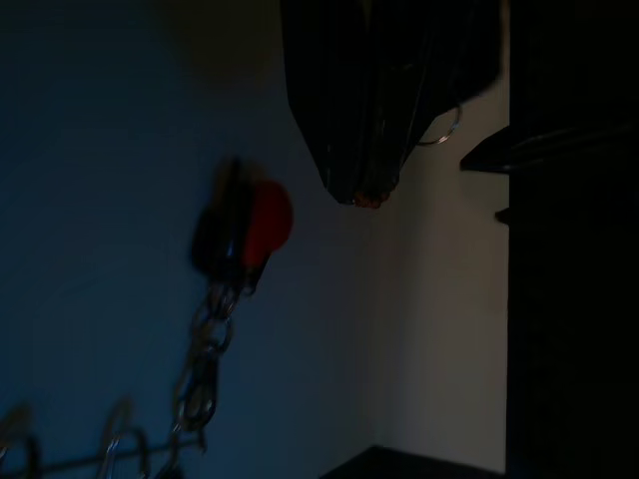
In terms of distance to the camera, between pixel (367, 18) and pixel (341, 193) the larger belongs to pixel (341, 193).
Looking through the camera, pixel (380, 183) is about 8.8 cm away.
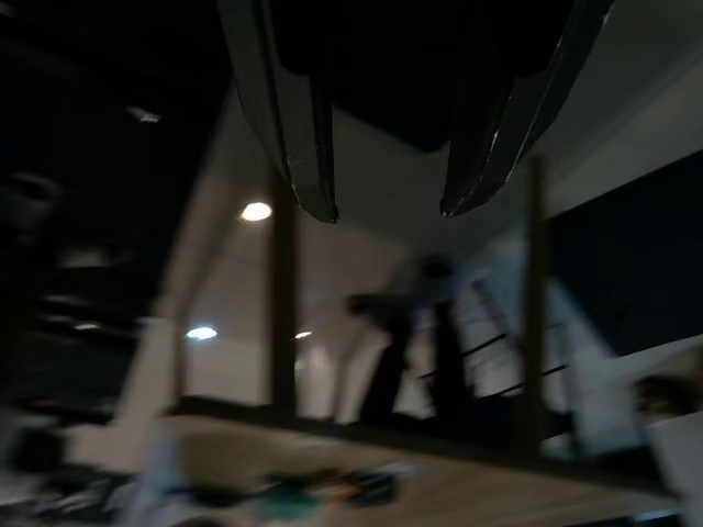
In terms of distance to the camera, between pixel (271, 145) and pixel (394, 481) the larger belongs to pixel (394, 481).
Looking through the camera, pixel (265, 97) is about 6.9 cm away.
